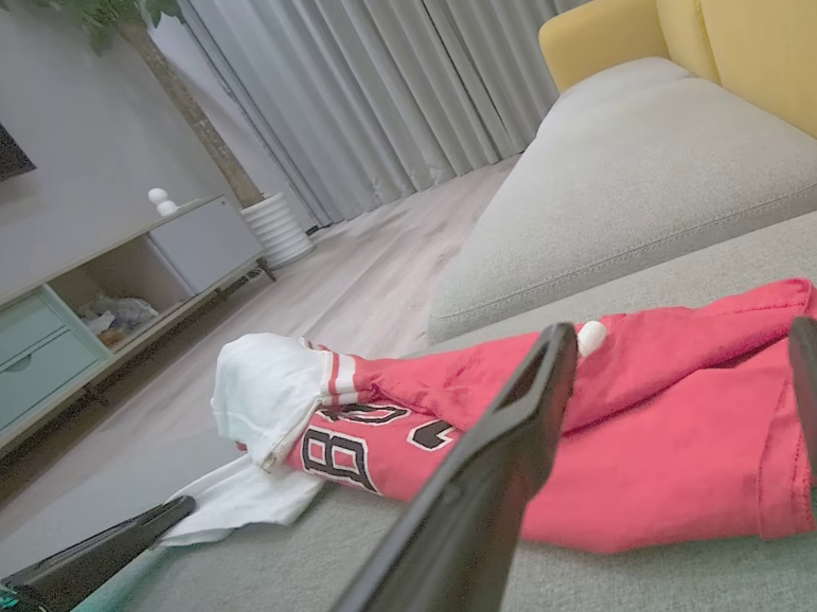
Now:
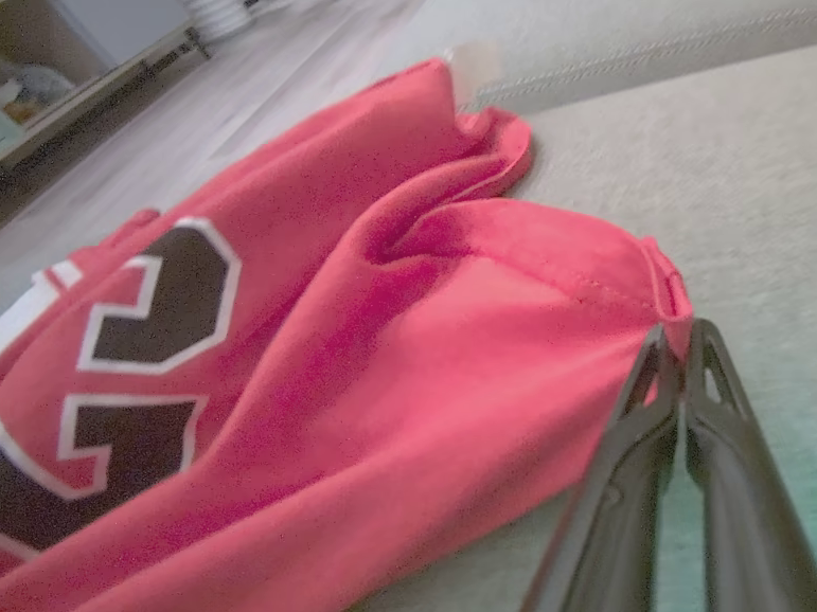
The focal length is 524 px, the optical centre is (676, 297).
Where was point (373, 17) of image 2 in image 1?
[419, 235]
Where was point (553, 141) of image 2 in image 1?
[576, 314]
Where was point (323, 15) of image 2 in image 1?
[376, 237]
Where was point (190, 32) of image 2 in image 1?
[260, 260]
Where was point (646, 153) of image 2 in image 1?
hidden
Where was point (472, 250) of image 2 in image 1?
hidden
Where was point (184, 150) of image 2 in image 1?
hidden
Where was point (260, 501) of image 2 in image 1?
hidden
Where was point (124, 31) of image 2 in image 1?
[207, 264]
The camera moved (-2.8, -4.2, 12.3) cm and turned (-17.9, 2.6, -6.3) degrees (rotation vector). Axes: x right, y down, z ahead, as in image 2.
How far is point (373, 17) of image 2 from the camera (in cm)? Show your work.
In image 1: (419, 235)
Lens distortion: small
Without the rotation = (419, 235) rotated by (17.9, -2.6, 6.3) degrees = (379, 18)
Shift in x = 379 - 373 = 6 px, too small to triangulate
Depth ≈ 206.4 cm
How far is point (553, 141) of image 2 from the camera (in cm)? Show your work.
In image 1: (576, 314)
Lens distortion: small
Without the rotation = (576, 314) rotated by (17.9, -2.6, 6.3) degrees = (554, 133)
Shift in y = 133 - 141 = -8 px, too small to triangulate
Depth ≈ 24.9 cm
